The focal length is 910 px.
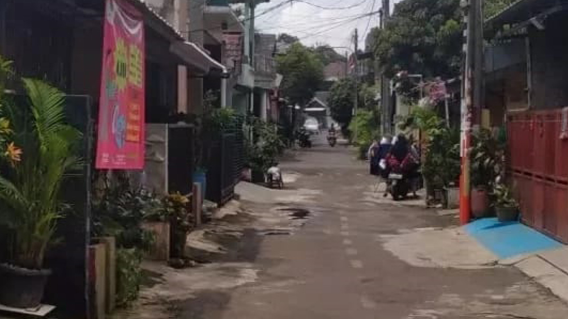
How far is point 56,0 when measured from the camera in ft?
35.3

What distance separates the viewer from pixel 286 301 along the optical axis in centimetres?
979

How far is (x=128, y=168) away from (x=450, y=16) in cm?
2528

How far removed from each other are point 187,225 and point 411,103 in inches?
856

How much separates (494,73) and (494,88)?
8.81 feet

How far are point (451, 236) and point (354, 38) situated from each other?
5398 cm

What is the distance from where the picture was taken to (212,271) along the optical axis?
1188 cm

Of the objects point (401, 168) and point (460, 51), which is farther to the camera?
point (460, 51)

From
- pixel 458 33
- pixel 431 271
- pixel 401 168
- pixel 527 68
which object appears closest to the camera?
pixel 431 271

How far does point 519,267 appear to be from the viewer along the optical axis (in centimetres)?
1232

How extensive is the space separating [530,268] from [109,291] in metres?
5.98

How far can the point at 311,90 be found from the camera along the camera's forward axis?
73714 mm

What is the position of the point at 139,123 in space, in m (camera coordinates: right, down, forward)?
(-1.65, -0.41, 10.37)

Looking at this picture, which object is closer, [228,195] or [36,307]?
[36,307]

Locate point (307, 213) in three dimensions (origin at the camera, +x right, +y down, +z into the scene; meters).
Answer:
(0.54, 1.23, 20.85)

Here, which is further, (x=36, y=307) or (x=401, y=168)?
(x=401, y=168)

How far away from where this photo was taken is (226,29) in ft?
100

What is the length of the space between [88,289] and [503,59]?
49.2ft

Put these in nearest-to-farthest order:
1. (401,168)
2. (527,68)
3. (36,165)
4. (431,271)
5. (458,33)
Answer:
(36,165), (431,271), (527,68), (401,168), (458,33)

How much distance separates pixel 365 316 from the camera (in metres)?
9.00

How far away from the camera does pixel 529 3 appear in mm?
16667

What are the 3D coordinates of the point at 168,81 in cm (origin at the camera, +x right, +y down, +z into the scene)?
(-241, -162, 1898)

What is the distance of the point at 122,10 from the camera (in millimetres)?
9600
